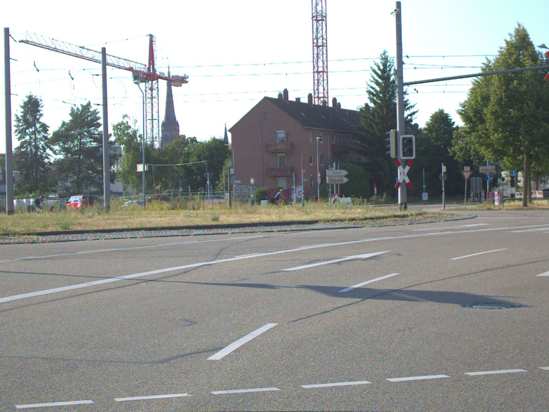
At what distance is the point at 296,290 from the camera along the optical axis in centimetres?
1660

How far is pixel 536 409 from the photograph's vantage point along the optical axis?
7968 millimetres

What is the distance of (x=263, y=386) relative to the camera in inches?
352

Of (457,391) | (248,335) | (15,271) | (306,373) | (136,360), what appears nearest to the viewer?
(457,391)

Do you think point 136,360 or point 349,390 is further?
point 136,360

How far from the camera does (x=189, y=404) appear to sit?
811 cm

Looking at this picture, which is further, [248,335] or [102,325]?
[102,325]

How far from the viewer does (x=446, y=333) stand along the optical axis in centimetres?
1192

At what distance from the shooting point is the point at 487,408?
8045 mm

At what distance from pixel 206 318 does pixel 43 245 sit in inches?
595

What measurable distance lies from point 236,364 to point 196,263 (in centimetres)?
1203

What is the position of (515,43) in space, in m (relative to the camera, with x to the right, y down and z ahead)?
(16.42, -10.95, 79.80)

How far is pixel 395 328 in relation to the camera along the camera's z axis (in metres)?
12.4

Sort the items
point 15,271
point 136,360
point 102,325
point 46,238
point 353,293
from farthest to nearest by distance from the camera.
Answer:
point 46,238 → point 15,271 → point 353,293 → point 102,325 → point 136,360

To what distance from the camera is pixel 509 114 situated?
253 ft

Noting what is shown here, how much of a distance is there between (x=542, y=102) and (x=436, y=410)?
70.1m

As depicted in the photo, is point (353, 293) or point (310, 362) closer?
point (310, 362)

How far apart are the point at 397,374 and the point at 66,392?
8.54 ft

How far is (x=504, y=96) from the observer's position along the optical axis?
76.9m

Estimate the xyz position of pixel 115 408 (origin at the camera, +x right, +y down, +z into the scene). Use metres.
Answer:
(-1.08, 1.37, 8.03)

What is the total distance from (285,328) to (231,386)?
3625 mm

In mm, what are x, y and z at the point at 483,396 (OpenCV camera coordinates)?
(1506, 1362, 8470)

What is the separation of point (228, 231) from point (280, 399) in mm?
23542
